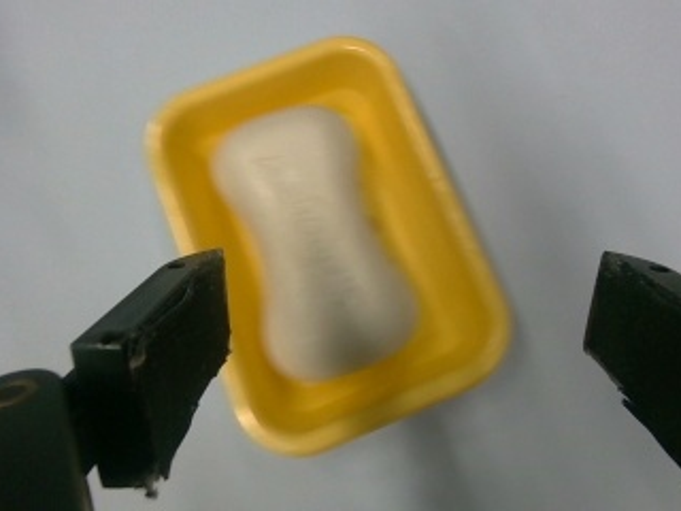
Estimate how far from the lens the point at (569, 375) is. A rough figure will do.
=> 18 centimeters
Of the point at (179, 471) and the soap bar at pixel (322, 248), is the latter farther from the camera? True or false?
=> false
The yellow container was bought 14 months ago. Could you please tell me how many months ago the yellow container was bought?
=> The yellow container was bought 14 months ago.
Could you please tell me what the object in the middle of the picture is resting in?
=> It is resting in a yellow tray with rounded corners.
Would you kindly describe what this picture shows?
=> A whitish bar of soap lies in a yellow tray on a light grey surface, with black gripper jaws on either side.
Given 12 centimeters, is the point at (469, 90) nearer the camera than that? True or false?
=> false
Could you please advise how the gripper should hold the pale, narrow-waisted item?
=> Gently, around its narrow middle.
